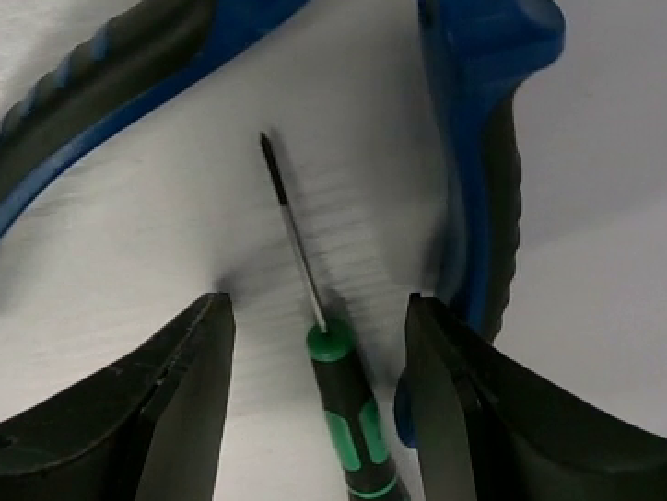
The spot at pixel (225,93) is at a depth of 12.1 centimetres.
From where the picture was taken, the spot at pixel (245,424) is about 17.7 centimetres away.
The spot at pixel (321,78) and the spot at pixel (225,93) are 1.6 centimetres apart.
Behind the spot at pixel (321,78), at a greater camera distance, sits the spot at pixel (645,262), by 3.6 centimetres.
